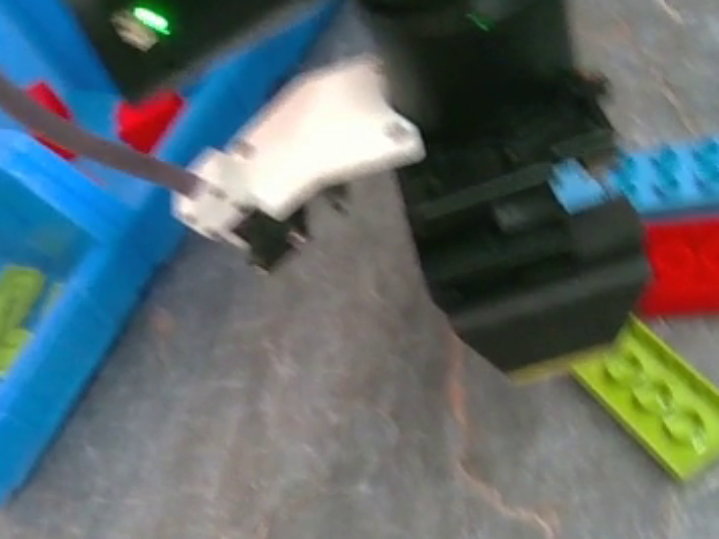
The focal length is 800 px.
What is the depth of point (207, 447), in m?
0.389
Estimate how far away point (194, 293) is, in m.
0.447
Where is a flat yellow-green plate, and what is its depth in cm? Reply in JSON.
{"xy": [663, 404], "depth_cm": 29.6}
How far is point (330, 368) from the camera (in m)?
0.382
